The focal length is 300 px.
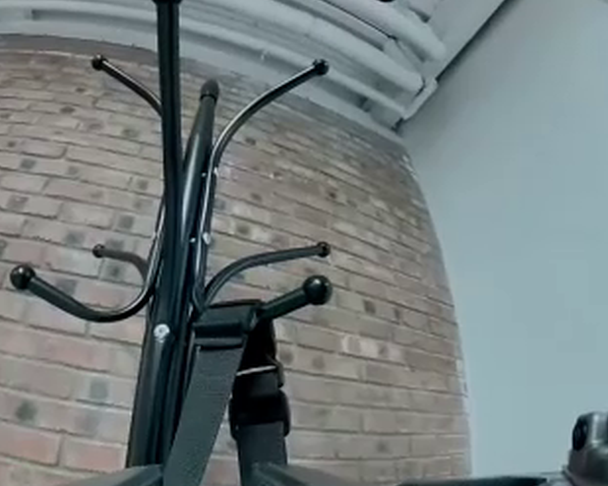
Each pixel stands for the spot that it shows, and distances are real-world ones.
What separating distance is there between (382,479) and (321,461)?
18.6cm

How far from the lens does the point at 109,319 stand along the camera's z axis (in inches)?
7.76

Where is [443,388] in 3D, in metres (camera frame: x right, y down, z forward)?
(0.434, 0.398, 0.820)

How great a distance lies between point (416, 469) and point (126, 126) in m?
1.181

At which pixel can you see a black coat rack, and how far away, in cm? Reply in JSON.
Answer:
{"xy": [174, 176], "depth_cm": 20.9}

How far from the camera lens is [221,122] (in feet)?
3.036

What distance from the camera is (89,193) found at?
0.558 meters

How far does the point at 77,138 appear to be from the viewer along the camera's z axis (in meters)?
0.625

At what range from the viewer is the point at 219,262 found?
632 millimetres

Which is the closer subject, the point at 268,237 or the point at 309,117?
the point at 268,237

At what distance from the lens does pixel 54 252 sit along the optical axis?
44.8cm

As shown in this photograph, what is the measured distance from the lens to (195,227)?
10.60 inches

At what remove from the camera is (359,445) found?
22.69 inches

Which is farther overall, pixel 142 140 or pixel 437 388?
pixel 437 388

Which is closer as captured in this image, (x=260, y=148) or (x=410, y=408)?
(x=410, y=408)

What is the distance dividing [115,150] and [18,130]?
0.908ft

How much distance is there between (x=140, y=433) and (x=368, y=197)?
41.07 inches

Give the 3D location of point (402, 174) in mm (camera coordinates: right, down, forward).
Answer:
(427, -302, 1364)
